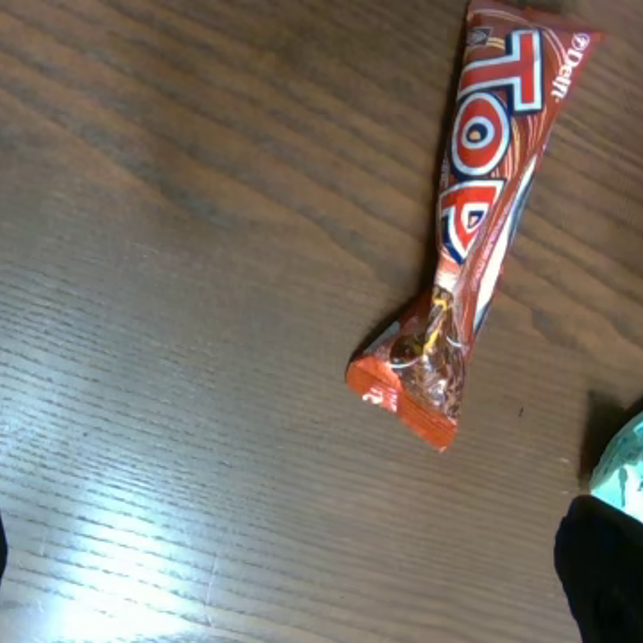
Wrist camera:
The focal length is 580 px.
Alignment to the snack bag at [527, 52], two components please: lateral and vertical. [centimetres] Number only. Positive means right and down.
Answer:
(9, -7)
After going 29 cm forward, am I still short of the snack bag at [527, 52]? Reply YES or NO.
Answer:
NO.
